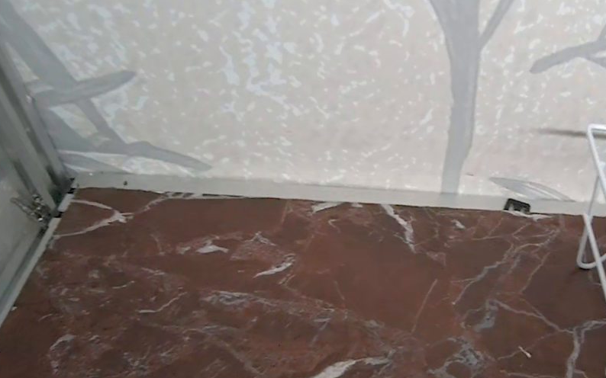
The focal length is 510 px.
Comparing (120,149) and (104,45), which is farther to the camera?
(120,149)

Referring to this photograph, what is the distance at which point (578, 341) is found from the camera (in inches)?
14.90

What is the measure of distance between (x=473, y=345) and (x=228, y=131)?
0.299m

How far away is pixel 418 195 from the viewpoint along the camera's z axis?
1.746 feet

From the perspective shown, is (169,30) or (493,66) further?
(169,30)

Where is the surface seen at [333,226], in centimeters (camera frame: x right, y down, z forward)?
(3.2, 3.4, 49.2)

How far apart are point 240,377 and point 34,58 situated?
0.305 meters

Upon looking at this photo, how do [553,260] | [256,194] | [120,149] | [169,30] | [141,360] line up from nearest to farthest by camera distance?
[141,360], [553,260], [169,30], [256,194], [120,149]

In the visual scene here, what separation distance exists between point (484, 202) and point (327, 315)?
0.217m

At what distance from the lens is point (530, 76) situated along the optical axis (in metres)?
0.451

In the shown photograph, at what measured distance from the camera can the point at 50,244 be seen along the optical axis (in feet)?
1.640

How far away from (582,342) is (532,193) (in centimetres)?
19.0

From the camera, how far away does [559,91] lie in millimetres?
455

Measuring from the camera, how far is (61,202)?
21.16 inches

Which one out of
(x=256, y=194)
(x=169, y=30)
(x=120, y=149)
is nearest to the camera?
(x=169, y=30)

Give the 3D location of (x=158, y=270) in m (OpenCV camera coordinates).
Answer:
(-0.112, 0.067, 0.472)

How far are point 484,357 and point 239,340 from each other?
0.192 metres

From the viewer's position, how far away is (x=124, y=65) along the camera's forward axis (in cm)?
51.0

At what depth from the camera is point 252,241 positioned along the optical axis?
1.597 ft

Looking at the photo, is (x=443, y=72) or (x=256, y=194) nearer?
(x=443, y=72)

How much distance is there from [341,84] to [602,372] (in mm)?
327

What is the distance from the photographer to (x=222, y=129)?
538mm

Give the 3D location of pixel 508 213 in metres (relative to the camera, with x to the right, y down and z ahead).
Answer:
(0.207, 0.022, 0.490)
